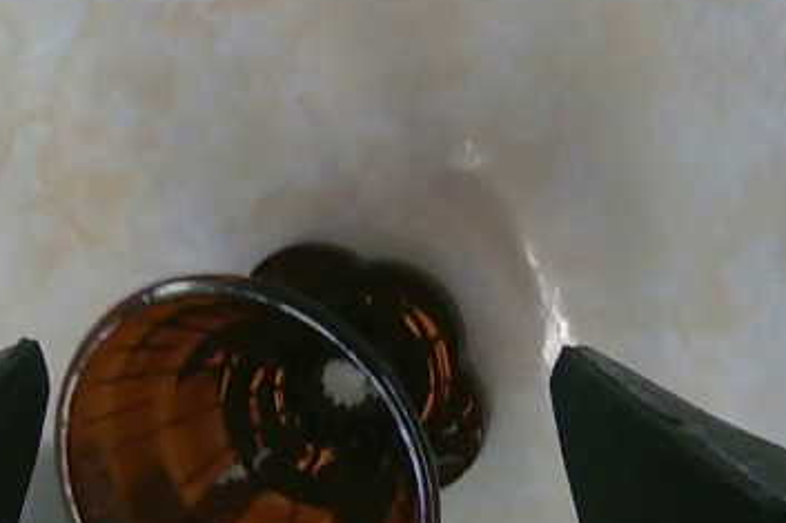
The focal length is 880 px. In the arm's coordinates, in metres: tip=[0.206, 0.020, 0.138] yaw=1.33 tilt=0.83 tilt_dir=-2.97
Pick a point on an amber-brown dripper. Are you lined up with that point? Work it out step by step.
Amber-brown dripper: pixel (254, 466)
Going straight down, the gripper lands at: (472, 256)
Error right in the picture ≈ -0.063 m
Error up in the picture ≈ -0.069 m
Picture right, in the arm's axes = (cos(yaw), sin(yaw)) = (cos(1.33), sin(1.33)) = (0.238, 0.971)
Picture up, in the arm's axes = (-sin(yaw), cos(yaw)) = (-0.971, 0.238)
Move = error right × picture right + error up × picture up = -0.063 × (0.238, 0.971) + (-0.069) × (-0.971, 0.238) = (0.052, -0.078) m
Target = tip + move = (0.206, 0.020) + (0.052, -0.078) = (0.258, -0.058) m
Length of the move = √(0.052² + (-0.078)²) = 0.094 m
Lined up (within 0.02 m)? 0.094 ≥ 0.02, so no
